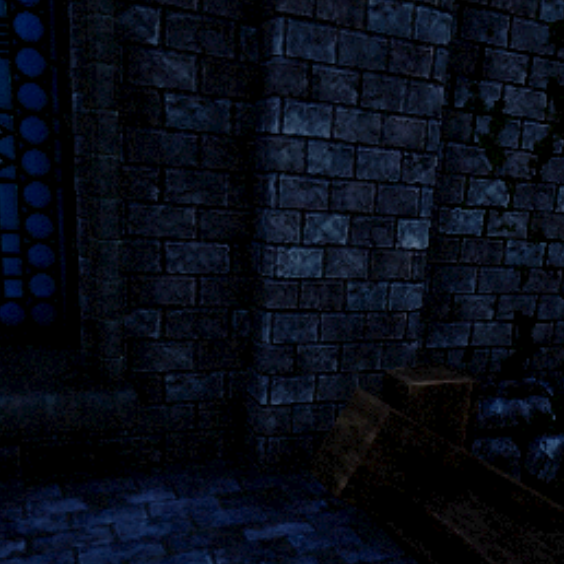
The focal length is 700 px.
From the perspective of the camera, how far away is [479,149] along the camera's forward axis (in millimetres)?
4631

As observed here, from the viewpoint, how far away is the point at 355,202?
4.07 meters

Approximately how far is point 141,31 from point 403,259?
181 cm

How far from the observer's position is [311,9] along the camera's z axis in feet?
12.6

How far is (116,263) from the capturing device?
145 inches

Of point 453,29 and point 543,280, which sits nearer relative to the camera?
point 453,29

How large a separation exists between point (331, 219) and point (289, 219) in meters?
0.25

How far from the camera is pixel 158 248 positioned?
4.02 meters

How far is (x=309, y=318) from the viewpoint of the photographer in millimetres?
4073

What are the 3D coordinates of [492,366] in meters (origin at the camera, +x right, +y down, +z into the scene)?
(1.55, 0.62, 4.95)

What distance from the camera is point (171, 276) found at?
4.07m

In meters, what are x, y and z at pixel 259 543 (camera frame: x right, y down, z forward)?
(-0.11, 1.27, 3.27)

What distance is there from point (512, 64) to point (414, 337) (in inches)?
73.2

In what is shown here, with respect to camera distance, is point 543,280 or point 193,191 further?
point 543,280

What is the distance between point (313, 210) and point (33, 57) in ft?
5.42

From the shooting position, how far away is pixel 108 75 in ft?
11.7

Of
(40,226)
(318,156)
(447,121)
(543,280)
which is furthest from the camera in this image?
(543,280)

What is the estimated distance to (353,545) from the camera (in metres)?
3.27

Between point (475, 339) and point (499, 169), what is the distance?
3.81ft

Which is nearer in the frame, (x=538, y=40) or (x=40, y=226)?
(x=40, y=226)

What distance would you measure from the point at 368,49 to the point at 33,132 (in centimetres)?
186

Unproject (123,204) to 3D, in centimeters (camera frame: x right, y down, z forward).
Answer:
(-80, -37, 393)

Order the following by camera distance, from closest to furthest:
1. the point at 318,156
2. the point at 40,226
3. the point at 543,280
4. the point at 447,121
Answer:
the point at 318,156 → the point at 40,226 → the point at 447,121 → the point at 543,280
